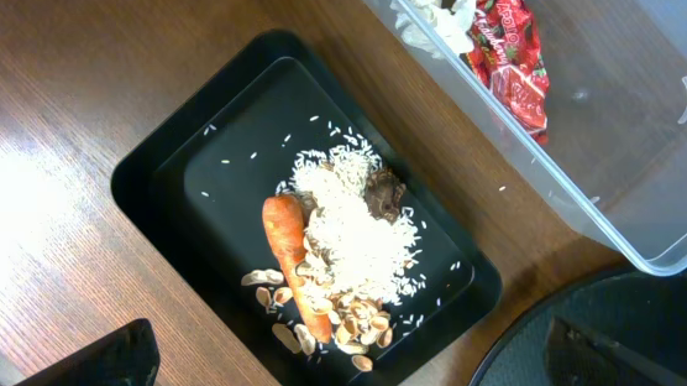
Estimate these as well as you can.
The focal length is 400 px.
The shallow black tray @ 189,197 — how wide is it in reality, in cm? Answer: 19.4 centimetres.
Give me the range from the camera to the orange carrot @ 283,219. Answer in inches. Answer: 12.1 inches.
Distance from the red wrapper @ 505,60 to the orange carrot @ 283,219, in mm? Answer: 215 millimetres.
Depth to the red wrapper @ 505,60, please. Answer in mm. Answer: 316 millimetres.
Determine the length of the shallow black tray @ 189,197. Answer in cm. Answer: 28.2 centimetres.
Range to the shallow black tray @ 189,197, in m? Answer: 0.337 metres.
